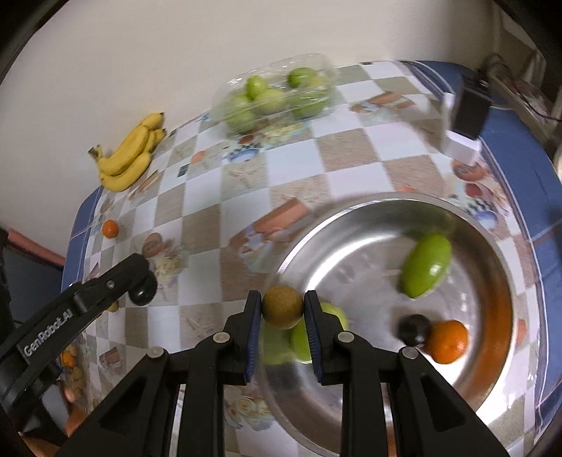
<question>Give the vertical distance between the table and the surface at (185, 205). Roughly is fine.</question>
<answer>Approx. 0 centimeters</answer>
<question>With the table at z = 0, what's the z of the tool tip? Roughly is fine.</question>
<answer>Approx. 7 centimeters</answer>
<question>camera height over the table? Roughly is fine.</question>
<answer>Approx. 19 centimeters</answer>
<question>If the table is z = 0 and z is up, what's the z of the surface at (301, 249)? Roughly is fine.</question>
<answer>Approx. 3 centimeters</answer>
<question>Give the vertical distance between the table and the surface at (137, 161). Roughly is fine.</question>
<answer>Approx. 3 centimeters</answer>
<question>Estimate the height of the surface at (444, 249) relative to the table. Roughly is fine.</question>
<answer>Approx. 3 centimeters</answer>
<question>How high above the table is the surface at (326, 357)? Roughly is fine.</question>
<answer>Approx. 11 centimeters</answer>
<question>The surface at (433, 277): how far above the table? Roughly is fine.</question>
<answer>Approx. 3 centimeters</answer>
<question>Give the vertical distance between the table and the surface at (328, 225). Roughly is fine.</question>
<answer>Approx. 3 centimeters</answer>
